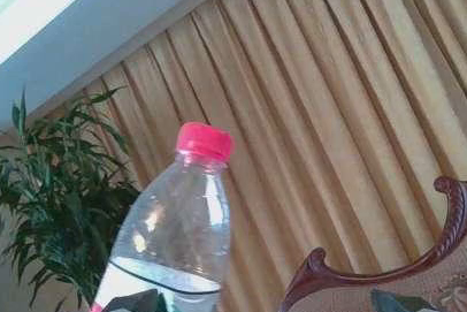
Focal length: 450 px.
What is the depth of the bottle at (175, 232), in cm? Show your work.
Real size ≈ 9.7 cm
Endpoints: (159, 294), (205, 124)
Size in the image = √((205 - 159)² + (294 - 124)²) = 176 px
Distance = focal length × real size / size in the image = 450 × 9.7 / 176 = 24.8 cm
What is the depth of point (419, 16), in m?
2.081
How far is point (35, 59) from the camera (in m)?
2.223
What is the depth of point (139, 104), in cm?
276.8
